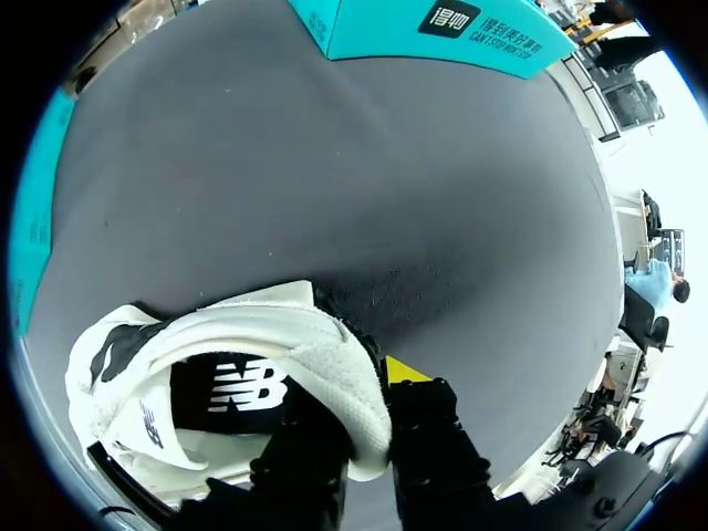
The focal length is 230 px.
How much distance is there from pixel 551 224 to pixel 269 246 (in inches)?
12.20

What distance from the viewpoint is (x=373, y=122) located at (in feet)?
0.53

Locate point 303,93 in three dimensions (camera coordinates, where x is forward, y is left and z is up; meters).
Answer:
(0.143, 0.056, 0.147)

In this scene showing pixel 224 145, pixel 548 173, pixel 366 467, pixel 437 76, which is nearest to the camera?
pixel 366 467

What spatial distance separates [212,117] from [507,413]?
0.43m

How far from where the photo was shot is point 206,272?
0.432 feet

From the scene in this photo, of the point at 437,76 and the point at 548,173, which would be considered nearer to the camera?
the point at 437,76

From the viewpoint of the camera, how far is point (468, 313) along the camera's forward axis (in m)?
0.19

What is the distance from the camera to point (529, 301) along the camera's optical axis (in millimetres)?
213

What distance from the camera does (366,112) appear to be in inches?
6.23

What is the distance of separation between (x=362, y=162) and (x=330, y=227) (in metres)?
0.06

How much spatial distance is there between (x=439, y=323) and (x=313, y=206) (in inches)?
5.19

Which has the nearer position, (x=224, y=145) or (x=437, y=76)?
(x=224, y=145)

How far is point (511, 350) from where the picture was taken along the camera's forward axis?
208mm

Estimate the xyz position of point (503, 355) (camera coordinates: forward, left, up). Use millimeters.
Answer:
(205, -139, -87)

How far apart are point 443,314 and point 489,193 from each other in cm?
12.3

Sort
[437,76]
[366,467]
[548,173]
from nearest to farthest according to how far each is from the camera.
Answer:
[366,467]
[437,76]
[548,173]

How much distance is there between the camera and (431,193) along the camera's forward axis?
0.17m

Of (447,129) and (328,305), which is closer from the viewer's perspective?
(328,305)

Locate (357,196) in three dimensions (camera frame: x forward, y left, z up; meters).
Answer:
(0.159, 0.010, 0.054)

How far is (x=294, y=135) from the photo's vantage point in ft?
0.47

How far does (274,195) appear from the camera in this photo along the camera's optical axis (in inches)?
5.65

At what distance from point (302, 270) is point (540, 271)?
251 mm
